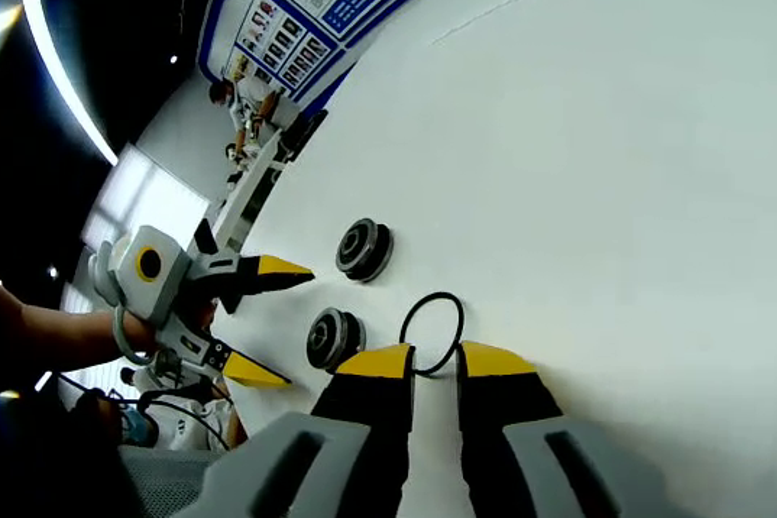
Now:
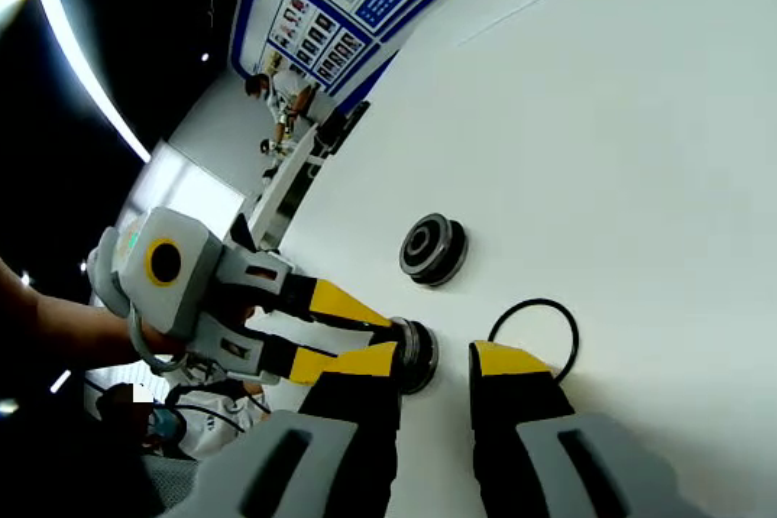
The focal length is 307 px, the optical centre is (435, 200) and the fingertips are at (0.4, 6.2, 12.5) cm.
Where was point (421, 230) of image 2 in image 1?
[353, 233]
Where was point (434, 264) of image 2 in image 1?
[362, 261]
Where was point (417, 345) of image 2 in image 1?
[345, 332]
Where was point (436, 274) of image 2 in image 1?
[365, 270]
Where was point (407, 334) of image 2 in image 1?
[337, 323]
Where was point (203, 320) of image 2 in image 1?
[171, 312]
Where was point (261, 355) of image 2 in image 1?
[206, 352]
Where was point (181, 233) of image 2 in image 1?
[161, 243]
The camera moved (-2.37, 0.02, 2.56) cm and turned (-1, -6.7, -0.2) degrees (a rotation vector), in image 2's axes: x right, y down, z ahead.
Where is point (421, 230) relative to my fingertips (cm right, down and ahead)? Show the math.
Match in image 1: (353, 233)
Lens distortion: too large to triangulate
Depth ≈ 18.2 cm
Right of the camera = (x - centre x) · depth / focal length = (421 - 435) · 18.2 / 307 = -0.8 cm
Down from the camera = (y - centre y) · depth / focal length = (230 - 200) · 18.2 / 307 = 1.8 cm
Offset = (right, down, depth) - fingertips = (-0.8, 1.8, 18.2) - (0.4, 6.2, 12.5) = (-1.2, -4.4, 5.7) cm
Between the fingers? no
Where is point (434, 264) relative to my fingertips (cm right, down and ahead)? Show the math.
Match in image 1: (362, 261)
Lens distortion: too large to triangulate
Depth ≈ 16.4 cm
Right of the camera = (x - centre x) · depth / focal length = (434 - 435) · 16.4 / 307 = -0.1 cm
Down from the camera = (y - centre y) · depth / focal length = (264 - 200) · 16.4 / 307 = 3.4 cm
Offset = (right, down, depth) - fingertips = (-0.1, 3.4, 16.4) - (0.4, 6.2, 12.5) = (-0.5, -2.8, 3.9) cm
Between the fingers? no
